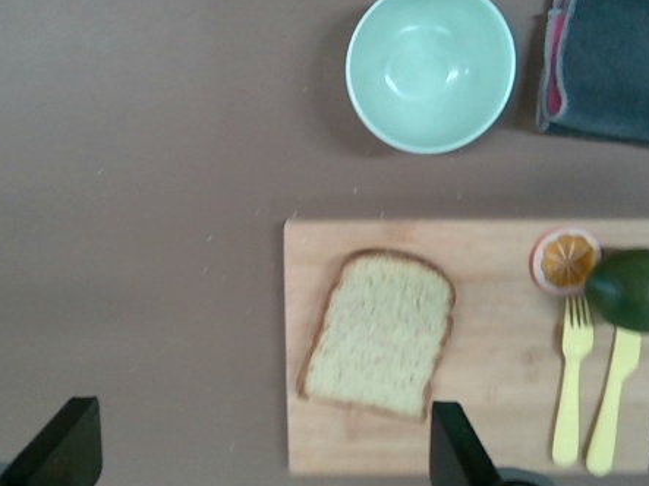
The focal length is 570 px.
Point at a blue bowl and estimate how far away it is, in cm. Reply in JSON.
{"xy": [429, 53], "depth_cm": 43.8}
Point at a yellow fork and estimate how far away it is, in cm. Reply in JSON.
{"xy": [576, 324], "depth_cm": 47.8}
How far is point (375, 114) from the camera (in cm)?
43.2
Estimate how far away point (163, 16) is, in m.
0.45
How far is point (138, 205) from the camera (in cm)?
48.2
